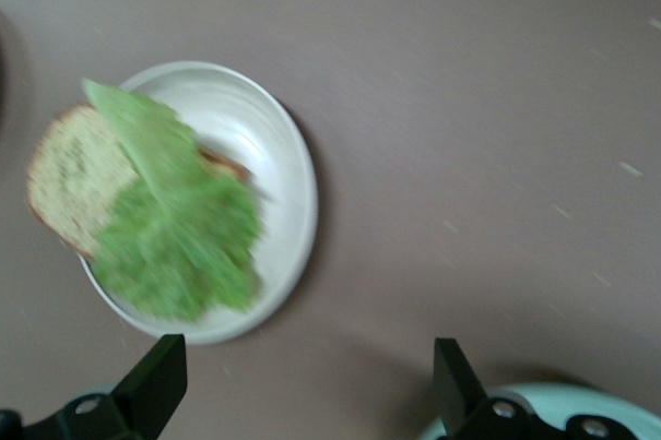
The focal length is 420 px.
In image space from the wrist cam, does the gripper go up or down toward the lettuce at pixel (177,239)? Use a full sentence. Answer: In the wrist camera image, pointing straight at the lettuce requires the gripper to move up.
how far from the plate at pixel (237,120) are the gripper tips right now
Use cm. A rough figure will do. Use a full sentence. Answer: Measured from the fingertips, the plate at pixel (237,120) is 20 cm away.
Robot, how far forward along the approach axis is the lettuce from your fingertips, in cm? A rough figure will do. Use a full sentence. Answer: Projected onto the approach axis, the distance from the fingertips to the lettuce comes to 13 cm.
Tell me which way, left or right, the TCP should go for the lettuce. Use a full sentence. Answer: Relative to the gripper, the lettuce is on the left.
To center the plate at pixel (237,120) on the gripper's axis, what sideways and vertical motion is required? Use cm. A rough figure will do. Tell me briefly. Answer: You'd move 6 cm to the left and 10 cm up.
